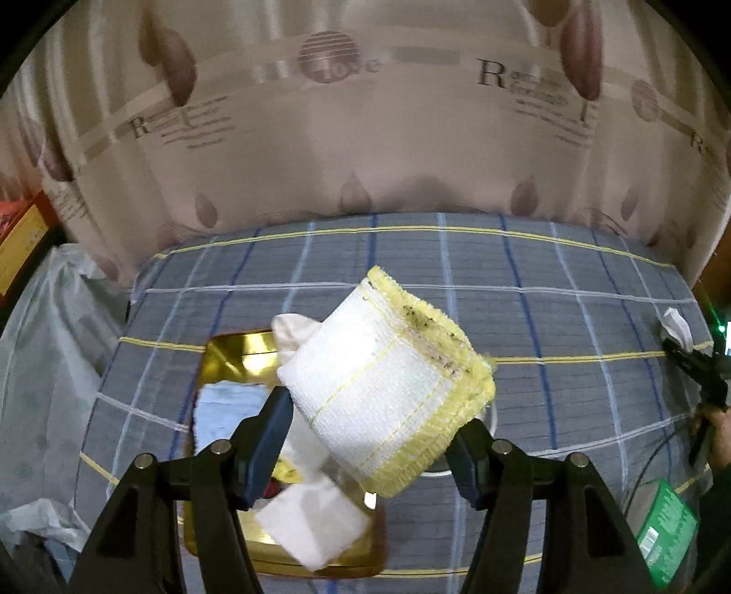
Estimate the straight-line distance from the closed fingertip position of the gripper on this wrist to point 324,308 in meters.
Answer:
0.223

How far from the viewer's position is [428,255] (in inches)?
15.10

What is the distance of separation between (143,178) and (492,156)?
0.601 metres

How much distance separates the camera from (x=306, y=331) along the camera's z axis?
0.253 m

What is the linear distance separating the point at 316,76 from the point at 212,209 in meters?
0.304

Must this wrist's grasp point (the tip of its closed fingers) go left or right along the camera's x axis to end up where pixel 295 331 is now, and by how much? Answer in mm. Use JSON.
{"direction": "left", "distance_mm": 59}

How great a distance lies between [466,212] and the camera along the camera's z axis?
413 millimetres

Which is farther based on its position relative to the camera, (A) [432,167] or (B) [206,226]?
(B) [206,226]

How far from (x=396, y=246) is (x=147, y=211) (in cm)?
48.9

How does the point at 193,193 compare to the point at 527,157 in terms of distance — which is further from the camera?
the point at 193,193

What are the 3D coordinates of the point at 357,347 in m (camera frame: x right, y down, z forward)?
(-0.001, 0.013, 0.108)

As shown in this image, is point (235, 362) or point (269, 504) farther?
point (235, 362)

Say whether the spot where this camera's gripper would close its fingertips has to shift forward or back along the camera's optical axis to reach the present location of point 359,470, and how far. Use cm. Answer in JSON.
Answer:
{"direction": "back", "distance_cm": 3.8}

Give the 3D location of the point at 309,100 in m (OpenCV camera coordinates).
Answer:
(-0.066, -0.275, 0.279)

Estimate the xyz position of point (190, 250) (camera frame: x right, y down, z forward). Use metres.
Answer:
(-0.334, -0.127, 0.470)

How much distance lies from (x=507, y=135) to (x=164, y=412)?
0.590 m

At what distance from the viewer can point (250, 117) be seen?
0.289m

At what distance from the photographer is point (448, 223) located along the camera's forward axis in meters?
0.403

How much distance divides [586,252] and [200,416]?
1.935 ft

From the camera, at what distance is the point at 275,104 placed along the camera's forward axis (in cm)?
27.7

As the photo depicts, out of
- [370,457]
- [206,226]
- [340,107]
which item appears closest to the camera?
[370,457]

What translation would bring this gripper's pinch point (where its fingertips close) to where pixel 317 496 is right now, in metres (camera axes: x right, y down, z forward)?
(-0.033, 0.105, 0.050)

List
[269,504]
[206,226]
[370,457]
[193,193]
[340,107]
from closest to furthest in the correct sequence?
[370,457], [269,504], [340,107], [193,193], [206,226]

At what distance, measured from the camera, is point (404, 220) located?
0.417 m

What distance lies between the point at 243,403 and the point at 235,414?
0.038 ft

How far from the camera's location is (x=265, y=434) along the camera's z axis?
0.261ft

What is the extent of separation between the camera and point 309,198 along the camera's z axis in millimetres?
410
